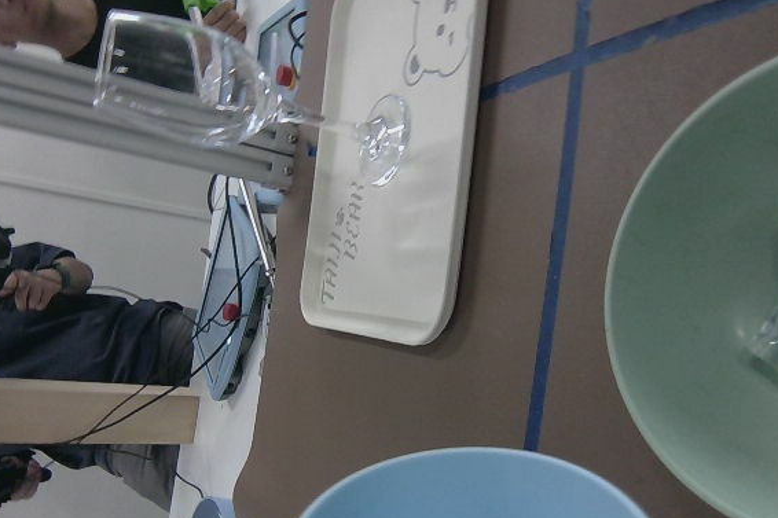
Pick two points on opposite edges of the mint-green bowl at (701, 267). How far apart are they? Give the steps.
Physical span: about 12.7 cm
Edges: (733, 83), (733, 517)
Span in pixels = 517 - 83 = 434 px
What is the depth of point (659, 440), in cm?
20.2
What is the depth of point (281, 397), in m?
0.610
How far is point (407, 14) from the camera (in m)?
0.481
